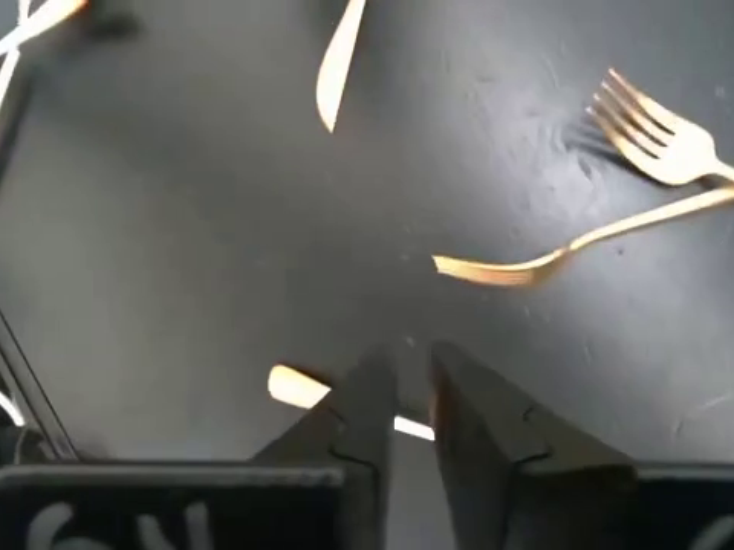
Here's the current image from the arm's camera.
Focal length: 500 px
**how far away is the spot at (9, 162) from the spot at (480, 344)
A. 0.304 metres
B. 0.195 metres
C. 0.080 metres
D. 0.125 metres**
A

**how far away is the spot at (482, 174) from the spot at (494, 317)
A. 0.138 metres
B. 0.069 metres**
B

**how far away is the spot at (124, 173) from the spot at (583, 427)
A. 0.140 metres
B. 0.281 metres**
B

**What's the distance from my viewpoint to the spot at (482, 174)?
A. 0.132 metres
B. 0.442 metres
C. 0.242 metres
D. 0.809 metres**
C

